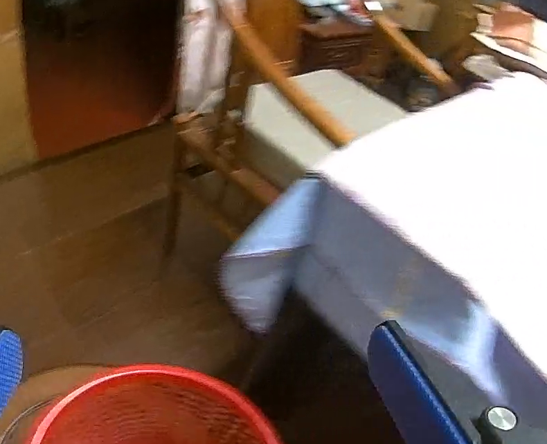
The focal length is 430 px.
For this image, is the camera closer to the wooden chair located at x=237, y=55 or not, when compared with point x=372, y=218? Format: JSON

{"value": false}

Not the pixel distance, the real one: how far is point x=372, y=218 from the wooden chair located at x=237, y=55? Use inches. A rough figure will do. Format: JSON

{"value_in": 22}

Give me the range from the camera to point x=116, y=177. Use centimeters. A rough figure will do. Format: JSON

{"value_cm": 141}

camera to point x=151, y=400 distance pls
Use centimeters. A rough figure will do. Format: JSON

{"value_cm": 37}

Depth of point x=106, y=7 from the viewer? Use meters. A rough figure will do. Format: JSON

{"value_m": 2.95}

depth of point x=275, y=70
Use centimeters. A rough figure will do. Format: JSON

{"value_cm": 66}

